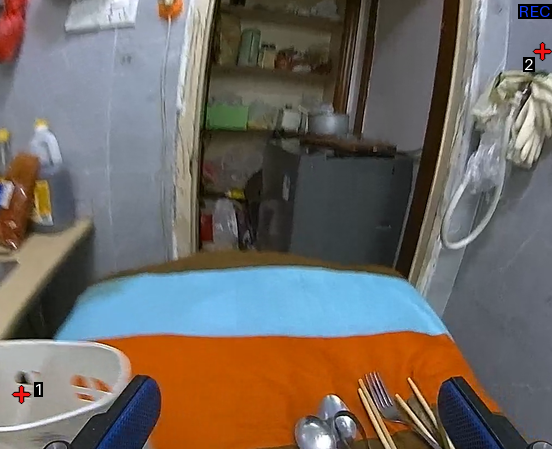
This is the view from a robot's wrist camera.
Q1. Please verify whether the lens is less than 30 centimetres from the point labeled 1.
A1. yes

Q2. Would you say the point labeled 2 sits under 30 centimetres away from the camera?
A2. no

